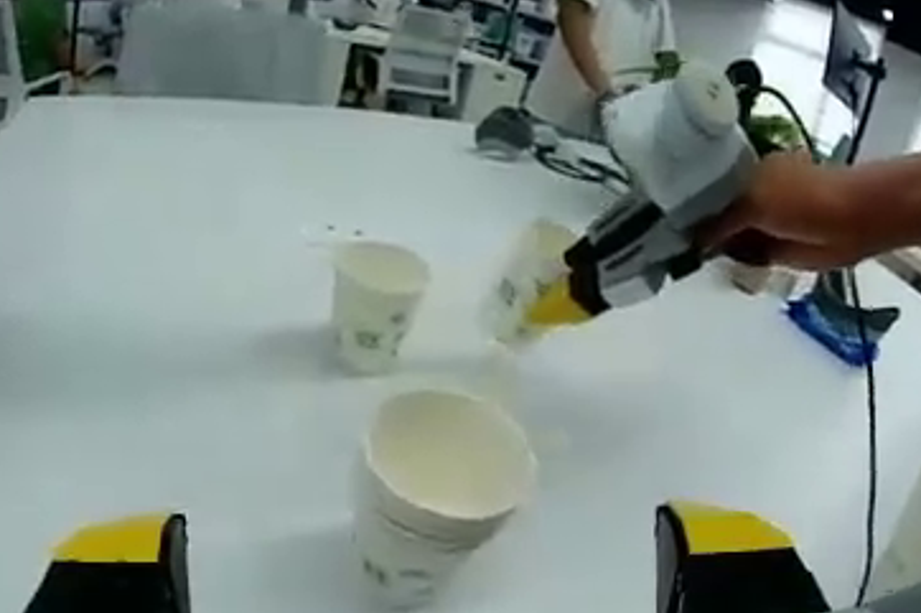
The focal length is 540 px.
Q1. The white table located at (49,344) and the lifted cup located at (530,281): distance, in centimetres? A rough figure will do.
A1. Around 37 centimetres

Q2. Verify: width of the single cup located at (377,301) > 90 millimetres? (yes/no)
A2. No

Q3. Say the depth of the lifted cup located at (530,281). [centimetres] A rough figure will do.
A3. Around 37 centimetres

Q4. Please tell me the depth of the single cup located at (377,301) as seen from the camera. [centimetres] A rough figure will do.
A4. Around 38 centimetres

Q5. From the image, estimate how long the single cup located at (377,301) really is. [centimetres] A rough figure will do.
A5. Around 10 centimetres

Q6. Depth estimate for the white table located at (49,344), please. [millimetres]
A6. Around 349 millimetres

